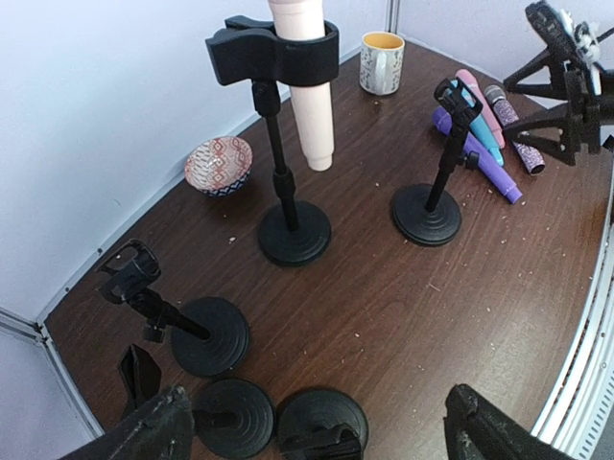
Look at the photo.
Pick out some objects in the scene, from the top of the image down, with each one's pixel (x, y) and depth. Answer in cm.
1. white plastic tube: [295, 20]; 17.8 cm
2. white patterned mug: [382, 53]; 54.4 cm
3. patterned bowl: [221, 166]; 54.9 cm
4. purple microphone: [488, 166]; 50.5 cm
5. black microphone stand: [427, 215]; 47.3 cm
6. black microphone stand: [293, 233]; 47.1 cm
7. black microphone stand: [210, 336]; 40.1 cm
8. black microphone stand: [234, 418]; 34.3 cm

